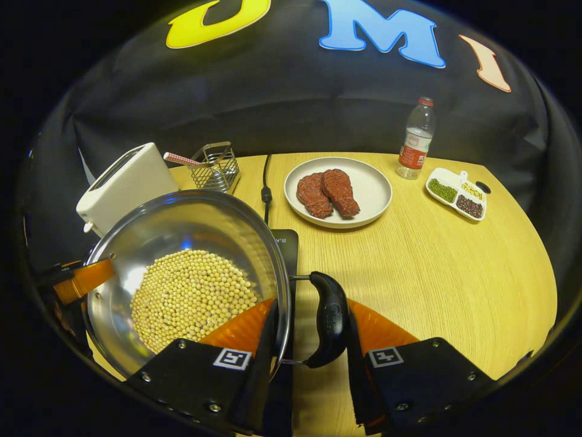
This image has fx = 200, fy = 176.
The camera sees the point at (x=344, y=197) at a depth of 33 cm.
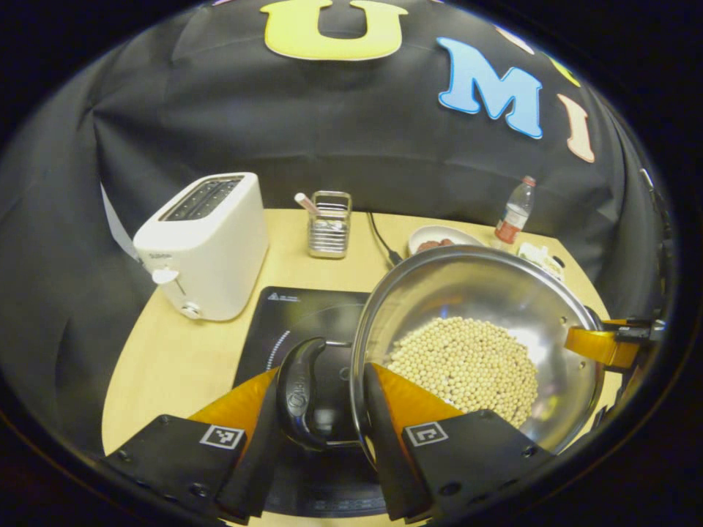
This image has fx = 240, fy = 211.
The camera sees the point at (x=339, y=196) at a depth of 44 cm.
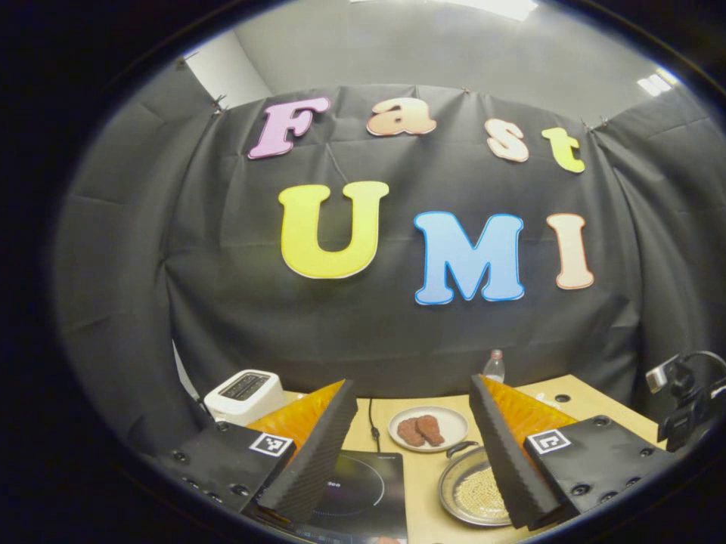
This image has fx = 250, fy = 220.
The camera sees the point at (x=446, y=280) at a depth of 64 cm.
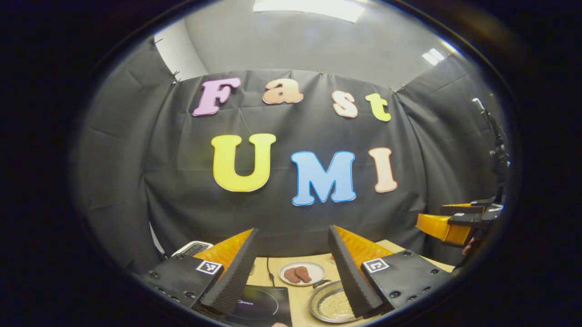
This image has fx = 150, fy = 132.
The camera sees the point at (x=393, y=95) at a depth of 93 cm.
